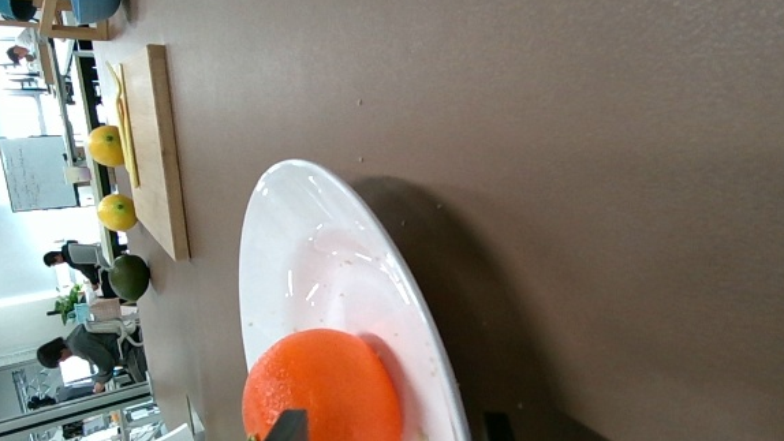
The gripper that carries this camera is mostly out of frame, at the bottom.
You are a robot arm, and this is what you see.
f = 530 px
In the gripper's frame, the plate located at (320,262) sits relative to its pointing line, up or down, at 0.040 metres up.
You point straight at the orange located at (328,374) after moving 0.030 metres to the left and 0.003 metres up.
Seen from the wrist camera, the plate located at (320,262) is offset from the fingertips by 0.044 metres to the left.
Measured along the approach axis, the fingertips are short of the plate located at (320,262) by 0.110 metres.
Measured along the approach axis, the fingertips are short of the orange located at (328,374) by 0.051 metres.
